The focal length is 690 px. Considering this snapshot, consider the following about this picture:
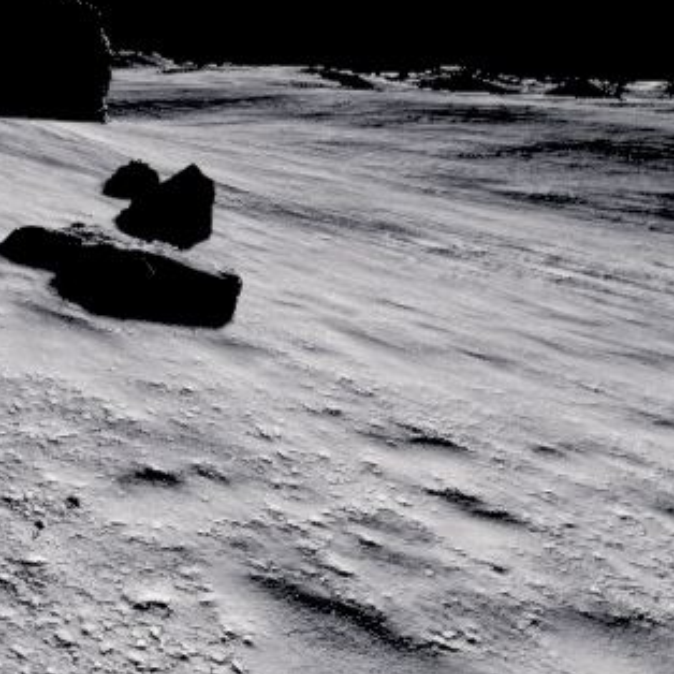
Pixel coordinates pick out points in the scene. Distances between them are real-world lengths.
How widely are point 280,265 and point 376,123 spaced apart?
51353 mm

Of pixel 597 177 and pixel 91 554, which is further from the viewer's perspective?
pixel 597 177

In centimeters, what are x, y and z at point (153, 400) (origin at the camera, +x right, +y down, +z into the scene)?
(-141, 48, 508)

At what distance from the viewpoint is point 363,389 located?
701 centimetres

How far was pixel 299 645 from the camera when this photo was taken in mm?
3123

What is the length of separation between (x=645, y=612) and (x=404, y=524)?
143 cm

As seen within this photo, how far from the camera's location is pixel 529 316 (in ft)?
46.6

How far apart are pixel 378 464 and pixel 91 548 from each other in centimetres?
257

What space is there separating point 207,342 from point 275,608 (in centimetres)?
393

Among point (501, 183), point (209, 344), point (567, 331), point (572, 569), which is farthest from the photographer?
point (501, 183)

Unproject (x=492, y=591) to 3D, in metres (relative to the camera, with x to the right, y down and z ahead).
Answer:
(0.83, 1.43, 4.15)

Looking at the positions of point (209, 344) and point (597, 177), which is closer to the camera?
point (209, 344)

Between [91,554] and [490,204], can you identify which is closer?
[91,554]

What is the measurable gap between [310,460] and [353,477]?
1.05ft

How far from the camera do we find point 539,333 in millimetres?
12644

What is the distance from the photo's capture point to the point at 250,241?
555 inches

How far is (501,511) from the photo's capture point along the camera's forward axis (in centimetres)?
523

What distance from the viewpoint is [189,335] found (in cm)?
690

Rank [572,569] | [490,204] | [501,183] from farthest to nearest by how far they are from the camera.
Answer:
1. [501,183]
2. [490,204]
3. [572,569]

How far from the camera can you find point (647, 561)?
5.25 m

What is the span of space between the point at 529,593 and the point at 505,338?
7521 millimetres

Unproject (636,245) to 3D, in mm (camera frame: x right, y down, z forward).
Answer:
(10443, -3321, 27583)

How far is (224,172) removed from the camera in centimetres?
2623
